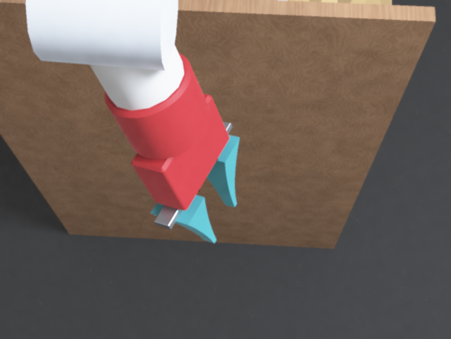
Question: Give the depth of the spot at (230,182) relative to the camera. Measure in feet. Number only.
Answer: 2.1

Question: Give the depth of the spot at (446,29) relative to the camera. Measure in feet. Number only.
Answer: 6.2

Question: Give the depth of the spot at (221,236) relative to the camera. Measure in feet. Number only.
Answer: 5.3

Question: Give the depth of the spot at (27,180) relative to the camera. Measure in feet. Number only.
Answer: 5.7

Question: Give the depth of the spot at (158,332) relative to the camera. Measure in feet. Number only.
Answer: 5.2

